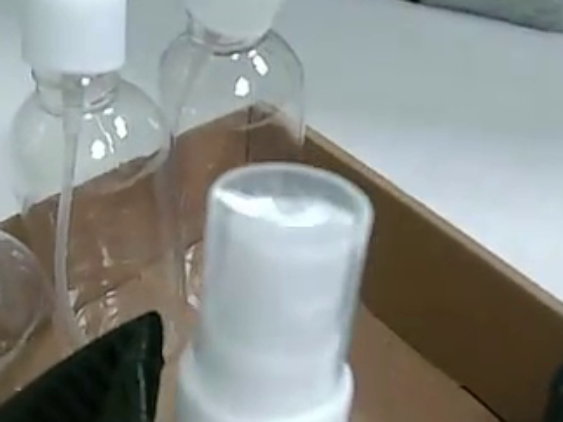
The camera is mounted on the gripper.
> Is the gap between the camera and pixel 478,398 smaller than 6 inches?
No
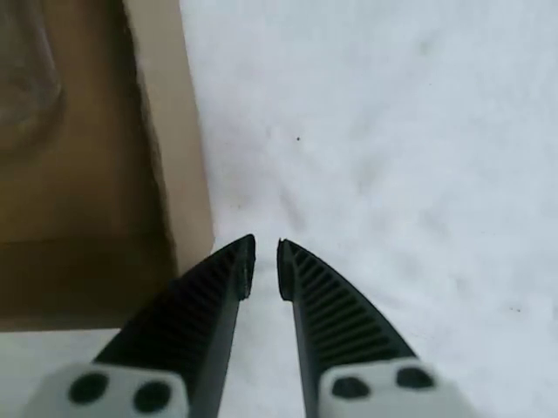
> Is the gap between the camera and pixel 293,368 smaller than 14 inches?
Yes
